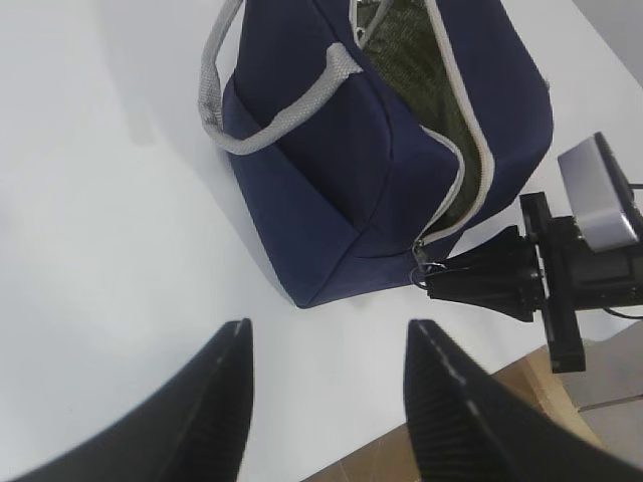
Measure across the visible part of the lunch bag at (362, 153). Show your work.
True size ≈ 19.8 cm
Edge pixels: (229, 153), (545, 153)
Size in pixels = 545 - 229 = 316 px
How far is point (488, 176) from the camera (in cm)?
29.4
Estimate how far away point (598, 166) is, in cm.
27.8
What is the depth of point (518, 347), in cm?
46.4
